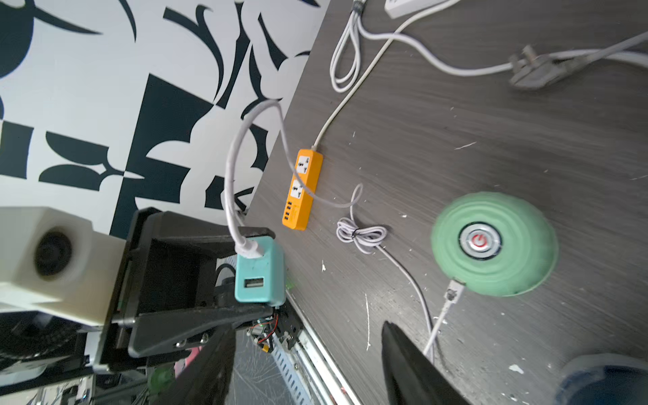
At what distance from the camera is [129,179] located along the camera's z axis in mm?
526

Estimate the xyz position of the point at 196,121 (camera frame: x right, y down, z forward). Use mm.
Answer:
(-278, -186, 545)

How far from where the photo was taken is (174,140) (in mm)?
540

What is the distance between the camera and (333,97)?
48.7 cm

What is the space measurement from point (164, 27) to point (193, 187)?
0.330 meters

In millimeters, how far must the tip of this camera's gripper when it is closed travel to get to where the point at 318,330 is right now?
376

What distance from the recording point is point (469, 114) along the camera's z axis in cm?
30.1

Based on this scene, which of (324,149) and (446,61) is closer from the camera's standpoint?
(446,61)

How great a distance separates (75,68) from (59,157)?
0.162 m

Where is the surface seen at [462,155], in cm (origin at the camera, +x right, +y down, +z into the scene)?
(20.0, -6.0, 30.1)

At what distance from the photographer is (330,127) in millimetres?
482

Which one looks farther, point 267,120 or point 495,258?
point 267,120

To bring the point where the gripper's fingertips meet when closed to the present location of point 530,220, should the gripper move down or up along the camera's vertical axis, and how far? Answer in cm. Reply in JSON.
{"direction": "up", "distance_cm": 4.0}

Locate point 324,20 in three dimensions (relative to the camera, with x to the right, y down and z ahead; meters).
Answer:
(0.031, -0.411, 0.541)

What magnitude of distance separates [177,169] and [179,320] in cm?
52.7

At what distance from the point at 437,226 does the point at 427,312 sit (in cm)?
15.1

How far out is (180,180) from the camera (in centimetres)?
58.7

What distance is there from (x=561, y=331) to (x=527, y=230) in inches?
5.37

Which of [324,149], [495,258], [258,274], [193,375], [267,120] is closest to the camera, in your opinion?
[193,375]

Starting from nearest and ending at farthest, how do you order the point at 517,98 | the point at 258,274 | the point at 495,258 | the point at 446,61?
the point at 258,274 → the point at 495,258 → the point at 517,98 → the point at 446,61

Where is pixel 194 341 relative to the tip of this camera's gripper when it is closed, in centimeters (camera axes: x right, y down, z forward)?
(-7.5, 3.1, 4.9)

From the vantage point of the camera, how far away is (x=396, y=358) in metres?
0.079

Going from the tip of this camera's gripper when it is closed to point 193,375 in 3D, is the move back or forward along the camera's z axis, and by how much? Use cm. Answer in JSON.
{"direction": "back", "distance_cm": 2.9}

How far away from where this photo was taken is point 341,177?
443 millimetres

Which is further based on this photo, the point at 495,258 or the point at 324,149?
the point at 324,149

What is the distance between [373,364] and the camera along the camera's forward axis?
0.344 meters

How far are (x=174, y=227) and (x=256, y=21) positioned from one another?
543 mm
